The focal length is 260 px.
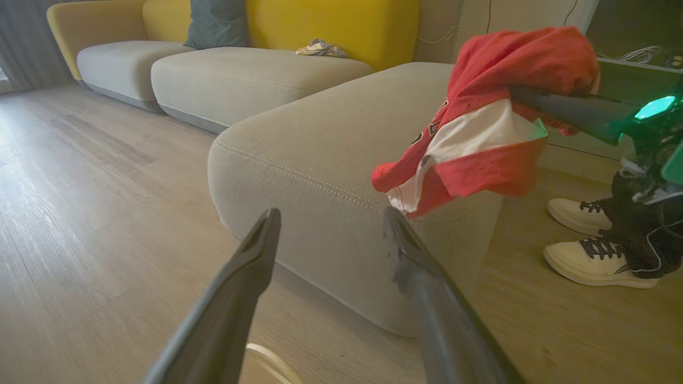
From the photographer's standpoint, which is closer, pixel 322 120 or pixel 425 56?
pixel 322 120

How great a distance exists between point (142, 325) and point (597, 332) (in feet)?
3.273

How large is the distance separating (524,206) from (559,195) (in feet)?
0.625

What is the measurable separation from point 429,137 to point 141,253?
2.678 feet

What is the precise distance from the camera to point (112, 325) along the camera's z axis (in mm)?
541

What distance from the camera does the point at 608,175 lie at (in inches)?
42.95

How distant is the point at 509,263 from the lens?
712 millimetres

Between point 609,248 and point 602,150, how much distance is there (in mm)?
926

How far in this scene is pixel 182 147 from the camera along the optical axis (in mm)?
1224

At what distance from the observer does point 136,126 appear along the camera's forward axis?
1.419 m

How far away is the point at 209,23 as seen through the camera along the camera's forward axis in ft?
4.875

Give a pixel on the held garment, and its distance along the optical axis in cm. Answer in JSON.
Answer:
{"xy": [491, 122], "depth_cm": 18.7}

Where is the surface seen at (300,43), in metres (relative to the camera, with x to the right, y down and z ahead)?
(-0.204, -0.747, 1.377)

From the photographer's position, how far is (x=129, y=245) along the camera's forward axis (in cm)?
73.0

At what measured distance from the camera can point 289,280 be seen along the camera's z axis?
65.0 cm

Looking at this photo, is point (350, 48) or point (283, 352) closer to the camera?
point (283, 352)

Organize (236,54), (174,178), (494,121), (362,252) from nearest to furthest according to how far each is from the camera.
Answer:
(494,121) < (362,252) < (174,178) < (236,54)

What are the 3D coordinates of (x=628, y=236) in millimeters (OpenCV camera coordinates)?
(696, 126, 590)
